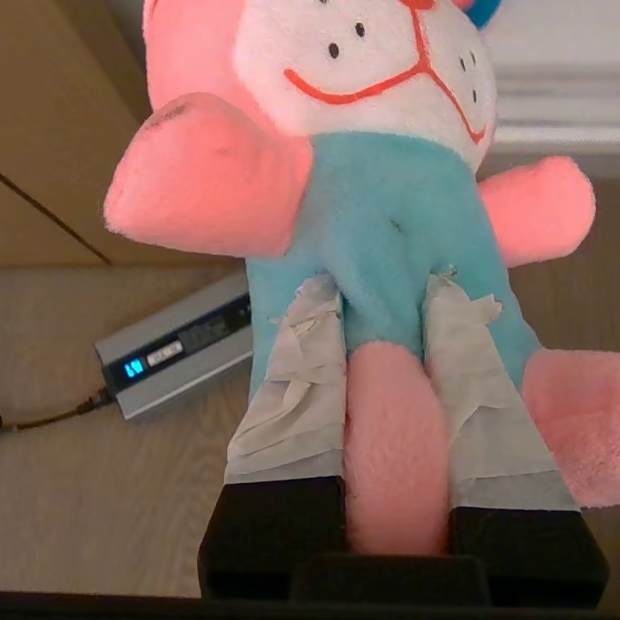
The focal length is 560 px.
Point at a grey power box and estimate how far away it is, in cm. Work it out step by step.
Position in the image: (187, 345)
Edge pixels: (165, 309), (203, 384)
Apparent span = √((203 - 165)² + (384 - 309)²) = 84 px
True span ≈ 10.5 cm
Distance = focal length · true span / apparent span = 560 · 10.5 / 84 = 70.0 cm
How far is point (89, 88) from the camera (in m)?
0.391
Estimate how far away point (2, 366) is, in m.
0.743
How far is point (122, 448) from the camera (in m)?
0.699
